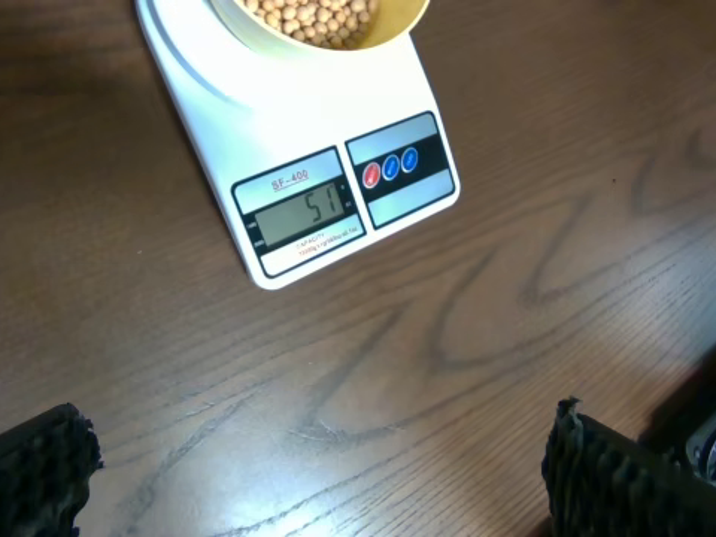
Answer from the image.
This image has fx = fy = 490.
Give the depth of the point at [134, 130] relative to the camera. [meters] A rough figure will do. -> It's roughly 0.25 m from the lens.
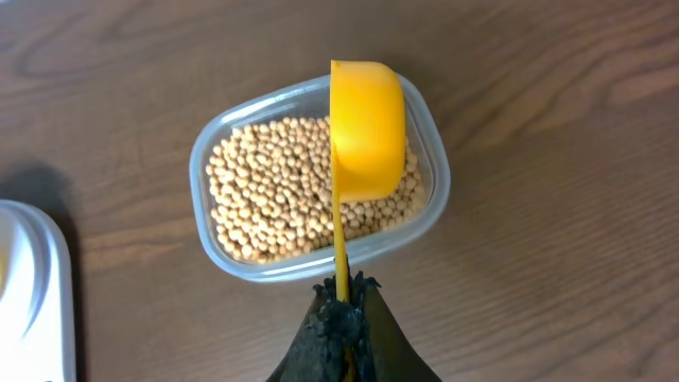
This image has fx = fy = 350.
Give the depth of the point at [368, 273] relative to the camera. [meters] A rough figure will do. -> It's roughly 0.26 m from the lens.
